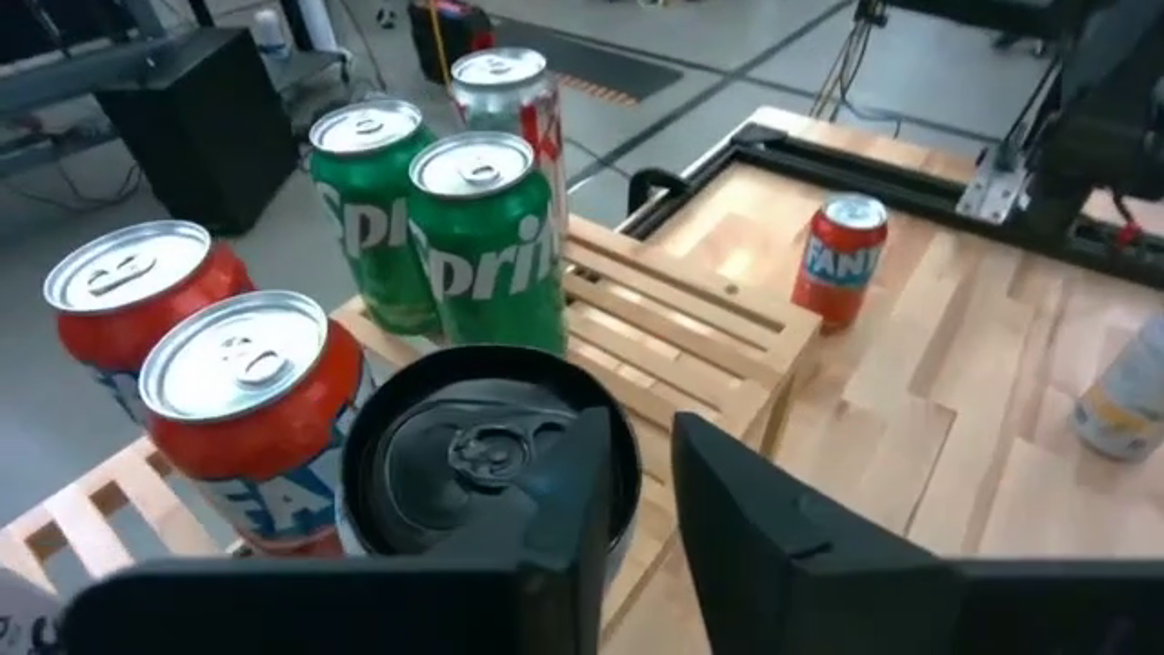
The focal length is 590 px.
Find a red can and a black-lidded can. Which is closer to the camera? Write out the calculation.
Red can: at (850, 221), depth ≈ 50.1 cm
Black-lidded can: at (462, 419), depth ≈ 13.6 cm
Compare the depths: 13.6 < 50.1
Closer: black-lidded can
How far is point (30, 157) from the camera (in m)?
2.085
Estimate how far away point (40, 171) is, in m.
2.507
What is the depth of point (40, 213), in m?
2.321
